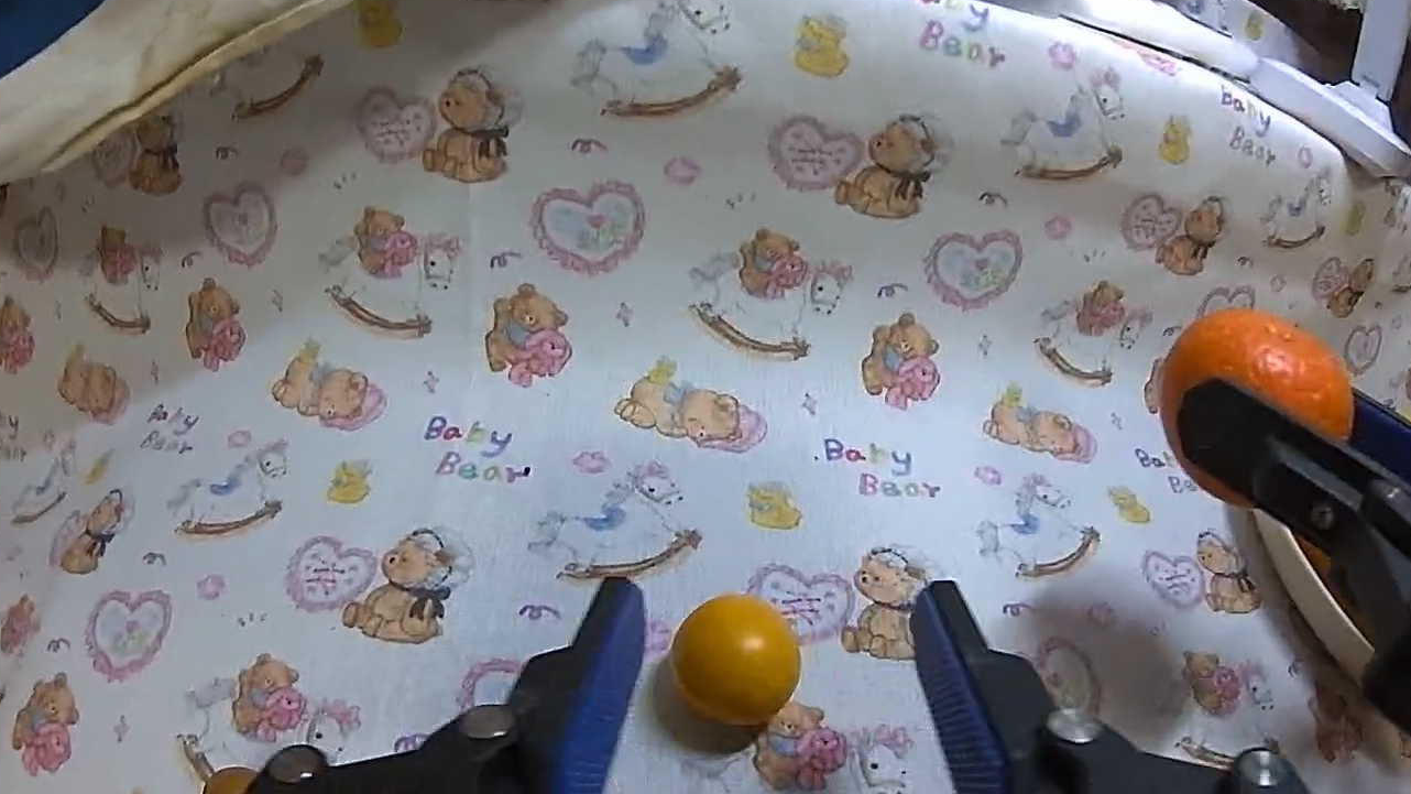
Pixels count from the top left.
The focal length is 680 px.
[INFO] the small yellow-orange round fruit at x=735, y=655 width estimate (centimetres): 2.8
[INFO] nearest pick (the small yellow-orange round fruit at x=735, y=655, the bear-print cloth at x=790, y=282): small yellow-orange round fruit
